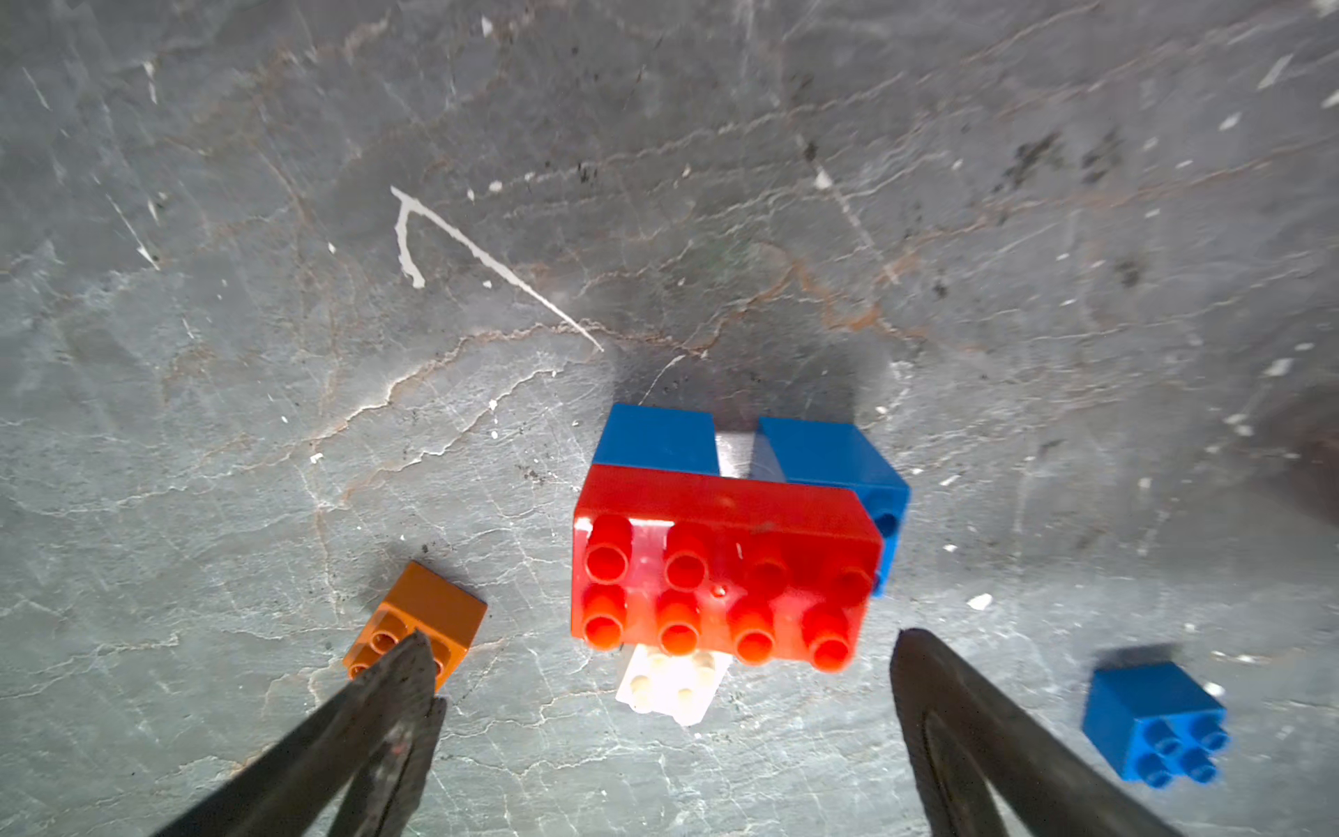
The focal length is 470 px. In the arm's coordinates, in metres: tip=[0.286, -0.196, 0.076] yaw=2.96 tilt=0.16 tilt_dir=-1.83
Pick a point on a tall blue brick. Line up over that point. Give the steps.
Tall blue brick: pixel (802, 451)
Where the gripper would land: (669, 655)
Error right in the picture ≈ 0.037 m
Error up in the picture ≈ 0.025 m
Picture right, in the arm's axes = (cos(yaw), sin(yaw)) = (cos(2.96), sin(2.96)) = (-0.984, 0.181)
Picture up, in the arm's axes = (-sin(yaw), cos(yaw)) = (-0.181, -0.984)
Move = error right · picture right + error up · picture up = 0.037 · (-0.984, 0.181) + 0.025 · (-0.181, -0.984) = (-0.041, -0.018) m
Target = tip + move = (0.286, -0.196) + (-0.041, -0.018) = (0.245, -0.214) m
Length of the move = √((-0.041)² + (-0.018)²) = 0.045 m
Already lined up (within 0.02 m)? 0.045 ≥ 0.02, so no
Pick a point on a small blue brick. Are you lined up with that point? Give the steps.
Small blue brick: pixel (1155, 719)
Where the gripper would land: (669, 655)
Error right in the picture ≈ 0.171 m
Error up in the picture ≈ -0.074 m
Picture right, in the arm's axes = (cos(yaw), sin(yaw)) = (cos(2.96), sin(2.96)) = (-0.984, 0.181)
Picture up, in the arm's axes = (-sin(yaw), cos(yaw)) = (-0.181, -0.984)
Move = error right · picture right + error up · picture up = 0.171 · (-0.984, 0.181) + (-0.074) · (-0.181, -0.984) = (-0.155, 0.104) m
Target = tip + move = (0.286, -0.196) + (-0.155, 0.104) = (0.131, -0.092) m
Length of the move = √((-0.155)² + 0.104²) = 0.187 m
Lined up (within 0.02 m)? 0.187 ≥ 0.02, so no
